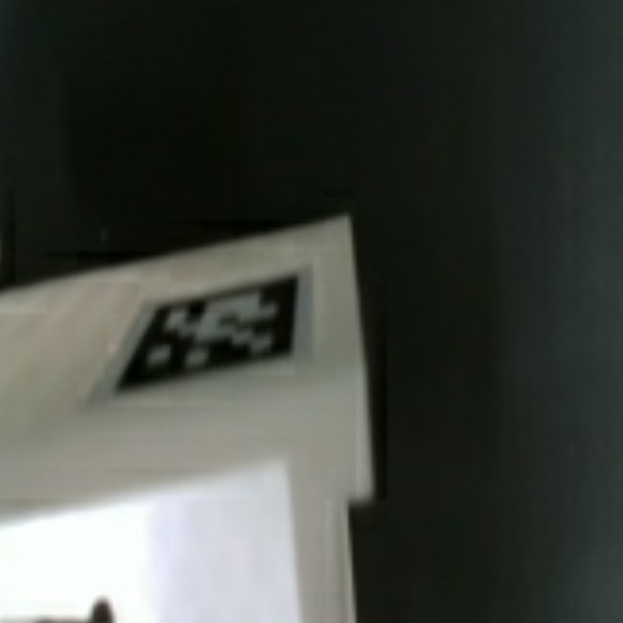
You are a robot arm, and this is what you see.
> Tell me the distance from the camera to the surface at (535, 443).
~10.6 cm
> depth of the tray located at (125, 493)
~6.0 cm
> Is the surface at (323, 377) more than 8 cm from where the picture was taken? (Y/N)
N
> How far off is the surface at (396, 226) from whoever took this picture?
~10.1 cm
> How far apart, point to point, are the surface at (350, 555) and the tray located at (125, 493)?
~5.8 cm
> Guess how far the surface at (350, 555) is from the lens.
~11.0 cm
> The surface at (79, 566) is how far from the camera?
~10.9 cm
